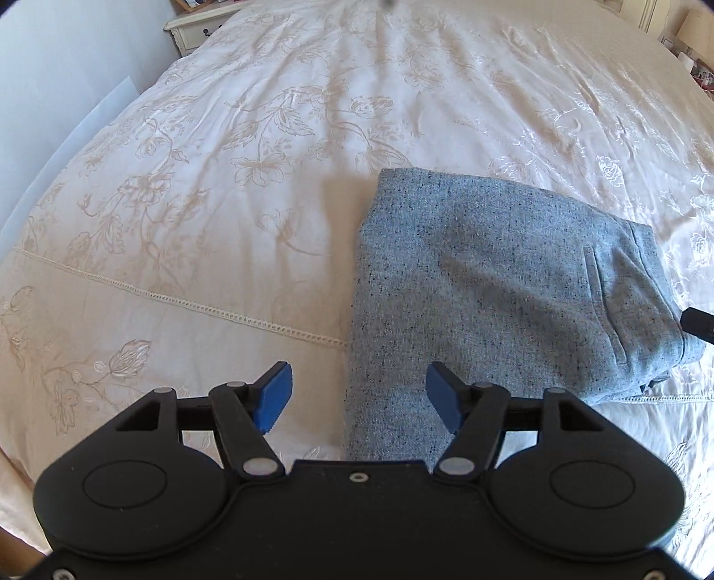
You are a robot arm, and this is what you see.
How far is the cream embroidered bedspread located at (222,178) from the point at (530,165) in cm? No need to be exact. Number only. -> 37
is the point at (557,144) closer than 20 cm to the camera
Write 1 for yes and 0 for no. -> 0
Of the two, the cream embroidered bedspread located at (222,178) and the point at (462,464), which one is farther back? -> cream embroidered bedspread located at (222,178)
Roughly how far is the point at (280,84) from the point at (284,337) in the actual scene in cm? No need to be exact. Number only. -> 41
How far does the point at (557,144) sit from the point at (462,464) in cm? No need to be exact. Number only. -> 47
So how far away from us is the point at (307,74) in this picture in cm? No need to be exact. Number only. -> 46
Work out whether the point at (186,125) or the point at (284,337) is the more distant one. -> point at (186,125)
